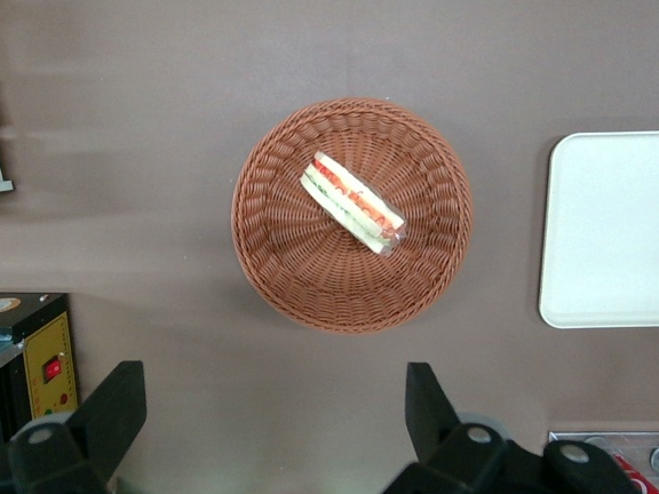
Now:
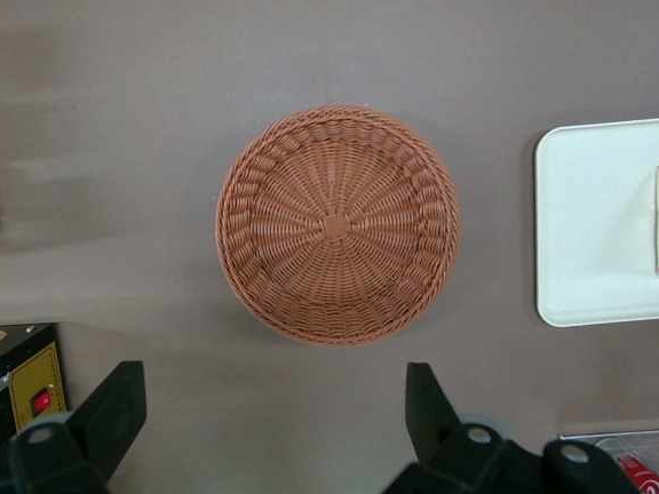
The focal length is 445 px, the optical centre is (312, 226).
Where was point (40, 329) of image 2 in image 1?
[53, 299]
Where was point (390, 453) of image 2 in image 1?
[387, 438]
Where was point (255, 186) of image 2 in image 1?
[273, 172]
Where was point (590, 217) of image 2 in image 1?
[599, 224]
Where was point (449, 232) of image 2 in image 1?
[460, 230]
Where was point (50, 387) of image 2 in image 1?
[61, 355]
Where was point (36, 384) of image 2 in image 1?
[48, 352]
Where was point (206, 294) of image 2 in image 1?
[217, 274]
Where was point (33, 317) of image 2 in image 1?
[47, 286]
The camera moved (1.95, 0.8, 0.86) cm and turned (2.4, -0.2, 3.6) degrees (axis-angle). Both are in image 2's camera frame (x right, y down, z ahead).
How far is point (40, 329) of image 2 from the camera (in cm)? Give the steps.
Match in image 1: (53, 299)
Lens distortion: small
Corrected for the turn = (53, 299) rotated by (-2.4, 0.2, -3.6) degrees = (59, 334)
Shift in x = 59 - 40 = 19 px
Pixels from centre = 59 - 312 = -253 px
Depth = (focal length · move right - pixels from centre · move ahead) / shift = (445 · 1.95 - (-253) · 0.86) / 19 = (867.75 - (-217.58)) / 19 = 1085.33 / 19 = 57.1 cm
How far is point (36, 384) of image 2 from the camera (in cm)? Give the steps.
Match in image 1: (48, 352)
Lens distortion: small
Corrected for the turn = (48, 352) rotated by (-2.4, 0.2, -3.6) degrees = (56, 389)
Shift in x = 56 - 36 = 20 px
Pixels from centre = 56 - 312 = -256 px
Depth = (focal length · move right - pixels from centre · move ahead) / shift = (445 · 1.95 - (-256) · 0.86) / 20 = (867.75 - (-220.16)) / 20 = 1087.91 / 20 = 54.4 cm
